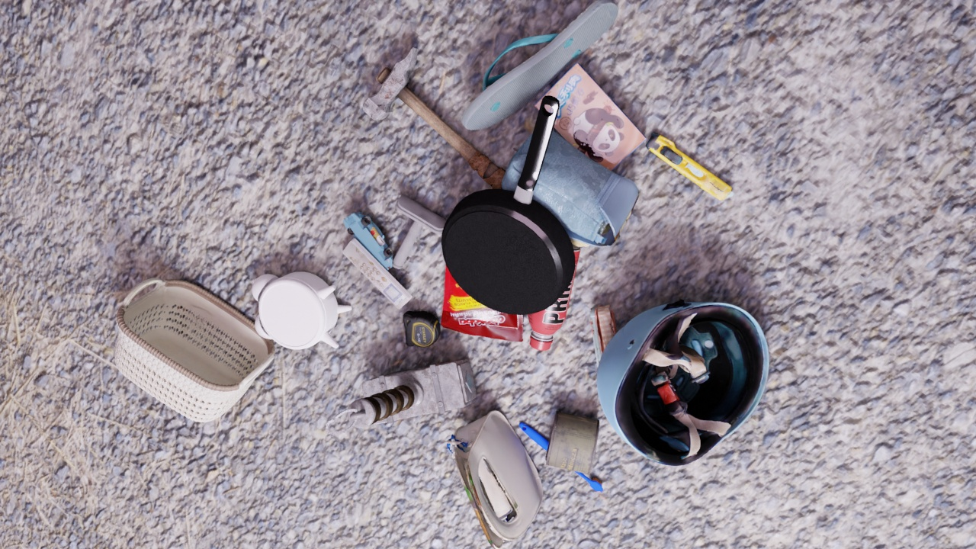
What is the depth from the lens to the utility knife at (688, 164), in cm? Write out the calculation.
Opposite edges: (650, 138), (728, 196)
Physical size parallel to the image plane ≈ 14.5 cm
Apparent size = √((728 - 650)² + (196 - 138)²) = 97 px
Focal length ≈ 700 px
Distance from the camera = focal length × physical size / apparent size = 700 × 14.5 / 97 = 104.6 cm
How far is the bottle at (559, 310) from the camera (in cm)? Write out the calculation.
Opposite edges: (579, 251), (529, 344)
Physical size parallel to the image plane ≈ 16.7 cm
Apparent size = √((579 - 529)² + (344 - 251)²) = 106 px
Distance from the camera = focal length × physical size / apparent size = 700 × 16.7 / 106 = 110.3 cm
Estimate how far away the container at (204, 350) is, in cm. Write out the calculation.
Opposite edges: (121, 303), (248, 388)
Physical size parallel to the image plane ≈ 26.0 cm
Apparent size = √((248 - 121)² + (388 - 303)²) = 153 px
Distance from the camera = focal length × physical size / apparent size = 700 × 26.0 / 153 = 119.0 cm
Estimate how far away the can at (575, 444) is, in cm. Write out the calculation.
Opposite edges: (578, 415), (567, 470)
Physical size parallel to the image plane ≈ 9.2 cm
Apparent size = √((578 - 567)² + (470 - 415)²) = 56 px
Distance from the camera = focal length × physical size / apparent size = 700 × 9.2 / 56 = 115.0 cm
